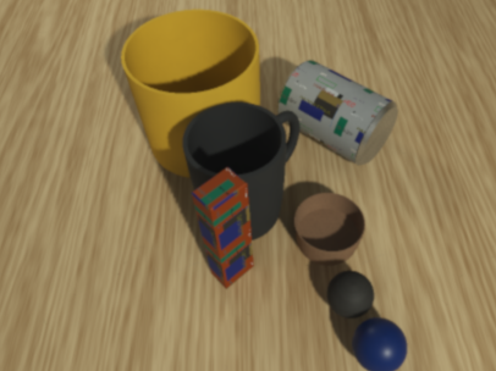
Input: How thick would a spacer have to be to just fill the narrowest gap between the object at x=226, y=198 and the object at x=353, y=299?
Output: approx. 0.07 meters
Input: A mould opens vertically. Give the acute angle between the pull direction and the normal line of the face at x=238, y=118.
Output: approx. 90°
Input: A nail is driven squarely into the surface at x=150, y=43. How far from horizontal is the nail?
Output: approx. 1°
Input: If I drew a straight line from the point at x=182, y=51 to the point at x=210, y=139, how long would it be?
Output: approx. 0.14 meters
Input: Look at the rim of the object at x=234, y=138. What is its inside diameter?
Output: approx. 0.08 meters
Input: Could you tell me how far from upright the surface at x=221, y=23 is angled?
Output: approx. 0°
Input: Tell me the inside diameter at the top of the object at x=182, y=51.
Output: approx. 0.12 meters
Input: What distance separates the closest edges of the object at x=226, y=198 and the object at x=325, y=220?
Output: approx. 0.04 meters
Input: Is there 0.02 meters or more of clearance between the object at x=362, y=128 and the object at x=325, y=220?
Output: yep
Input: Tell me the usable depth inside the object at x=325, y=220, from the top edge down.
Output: approx. 0.02 meters
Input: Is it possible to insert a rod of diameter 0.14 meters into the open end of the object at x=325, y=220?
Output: nope
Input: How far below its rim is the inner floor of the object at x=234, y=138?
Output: approx. 0.10 meters
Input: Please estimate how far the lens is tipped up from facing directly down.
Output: approx. 37°
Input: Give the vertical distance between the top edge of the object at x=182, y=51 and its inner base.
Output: approx. 0.11 meters
